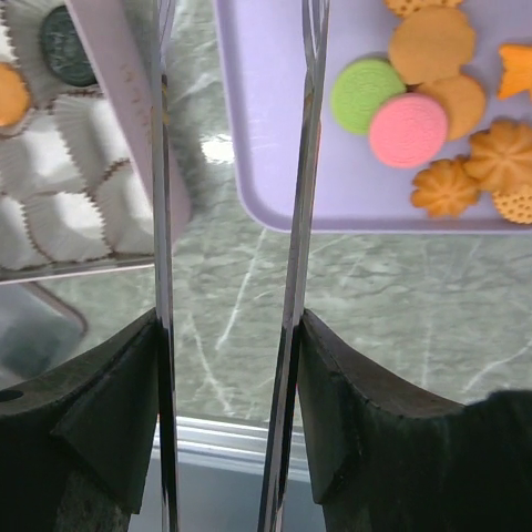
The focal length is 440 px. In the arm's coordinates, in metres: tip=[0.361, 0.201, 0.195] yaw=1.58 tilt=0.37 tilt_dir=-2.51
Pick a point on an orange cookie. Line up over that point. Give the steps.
Orange cookie: at (432, 41)
Where the gripper would land: (298, 152)
Offset right in the picture: about 0.069 m
Offset up in the picture: about 0.071 m
Picture right, in the arm's axes = (cos(yaw), sin(yaw)) = (cos(1.58), sin(1.58)) = (-0.009, 1.000)
Picture up, in the arm's axes = (-sin(yaw), cos(yaw)) = (-1.000, -0.009)
Move = offset right * picture right + offset up * picture up = 0.069 * (-0.009, 1.000) + 0.071 * (-1.000, -0.009) = (-0.072, 0.068) m
Target = tip + move = (0.361, 0.201) + (-0.072, 0.068) = (0.289, 0.269) m
Length of the move = sqrt((-0.072)^2 + 0.068^2) = 0.099 m
Lined up before moving (within 0.02 m)? 0.099 >= 0.02, so no
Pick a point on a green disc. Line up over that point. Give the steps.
Green disc: at (368, 82)
Where the gripper would land: (298, 152)
Offset right in the picture: about 0.039 m
Offset up in the picture: about 0.048 m
Picture right, in the arm's axes = (cos(yaw), sin(yaw)) = (cos(1.58), sin(1.58)) = (-0.009, 1.000)
Picture up, in the arm's axes = (-sin(yaw), cos(yaw)) = (-1.000, -0.009)
Move = offset right * picture right + offset up * picture up = 0.039 * (-0.009, 1.000) + 0.048 * (-1.000, -0.009) = (-0.048, 0.039) m
Target = tip + move = (0.361, 0.201) + (-0.048, 0.039) = (0.313, 0.240) m
Length of the move = sqrt((-0.048)^2 + 0.039^2) = 0.062 m
Lined up before moving (within 0.02 m)? 0.062 >= 0.02, so no
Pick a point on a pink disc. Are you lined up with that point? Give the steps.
Pink disc: at (410, 126)
Where the gripper would land: (298, 152)
Offset right in the picture: about 0.066 m
Offset up in the picture: about 0.025 m
Picture right, in the arm's axes = (cos(yaw), sin(yaw)) = (cos(1.58), sin(1.58)) = (-0.009, 1.000)
Picture up, in the arm's axes = (-sin(yaw), cos(yaw)) = (-1.000, -0.009)
Move = offset right * picture right + offset up * picture up = 0.066 * (-0.009, 1.000) + 0.025 * (-1.000, -0.009) = (-0.026, 0.066) m
Target = tip + move = (0.361, 0.201) + (-0.026, 0.066) = (0.335, 0.267) m
Length of the move = sqrt((-0.026)^2 + 0.066^2) = 0.071 m
Lined up (within 0.02 m)? 0.071 >= 0.02, so no
